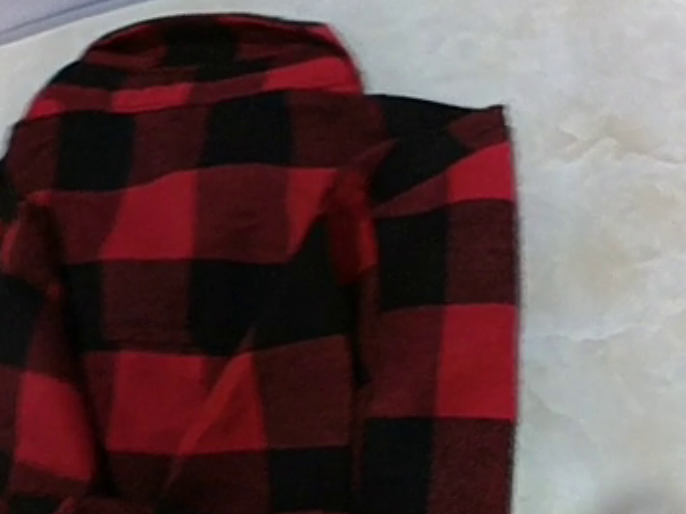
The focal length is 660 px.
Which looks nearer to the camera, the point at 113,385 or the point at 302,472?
the point at 302,472

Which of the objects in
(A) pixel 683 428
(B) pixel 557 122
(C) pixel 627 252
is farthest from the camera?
(B) pixel 557 122

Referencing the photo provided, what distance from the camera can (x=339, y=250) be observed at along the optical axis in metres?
0.23

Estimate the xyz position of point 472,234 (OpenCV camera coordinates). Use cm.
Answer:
(4.4, -0.8, 22.3)

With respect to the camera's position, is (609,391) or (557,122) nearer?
(609,391)

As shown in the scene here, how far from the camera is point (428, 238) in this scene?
8.99 inches

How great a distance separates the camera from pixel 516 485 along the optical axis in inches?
8.07

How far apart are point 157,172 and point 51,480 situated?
0.13 metres

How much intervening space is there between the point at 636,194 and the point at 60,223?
0.771ft

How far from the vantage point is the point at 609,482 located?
0.20 meters

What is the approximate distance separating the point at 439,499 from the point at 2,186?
239mm

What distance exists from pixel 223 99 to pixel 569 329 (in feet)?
0.55

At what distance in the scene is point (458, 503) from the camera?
198mm

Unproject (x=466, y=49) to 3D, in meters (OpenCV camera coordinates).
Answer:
(0.053, -0.089, 0.272)

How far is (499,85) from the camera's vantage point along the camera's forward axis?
10.27 inches

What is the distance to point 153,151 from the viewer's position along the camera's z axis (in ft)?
0.91

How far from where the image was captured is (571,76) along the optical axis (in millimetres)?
254

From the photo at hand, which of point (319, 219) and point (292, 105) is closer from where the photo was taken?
point (319, 219)

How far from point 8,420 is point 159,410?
6.3 cm

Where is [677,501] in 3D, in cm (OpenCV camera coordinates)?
(11.2, 7.7, 18.8)

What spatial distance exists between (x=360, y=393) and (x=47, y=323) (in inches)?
5.00

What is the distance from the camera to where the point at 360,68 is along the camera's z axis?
0.28 metres

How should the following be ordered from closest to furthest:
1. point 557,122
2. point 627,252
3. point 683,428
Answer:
1. point 683,428
2. point 627,252
3. point 557,122
